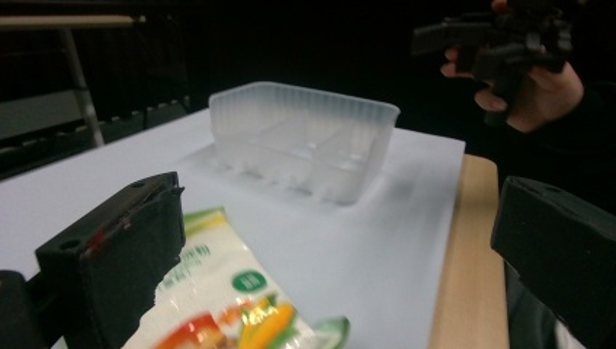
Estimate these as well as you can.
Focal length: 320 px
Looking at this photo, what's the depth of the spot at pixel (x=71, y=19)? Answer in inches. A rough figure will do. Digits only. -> 40
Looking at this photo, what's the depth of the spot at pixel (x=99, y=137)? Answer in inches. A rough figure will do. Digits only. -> 65
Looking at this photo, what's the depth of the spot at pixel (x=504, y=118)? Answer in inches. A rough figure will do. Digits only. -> 14
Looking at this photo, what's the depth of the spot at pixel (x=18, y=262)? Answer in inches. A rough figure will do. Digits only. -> 11
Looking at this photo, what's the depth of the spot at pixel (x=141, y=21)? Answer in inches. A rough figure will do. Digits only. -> 50
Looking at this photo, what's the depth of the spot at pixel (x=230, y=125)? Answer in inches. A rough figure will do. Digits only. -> 18
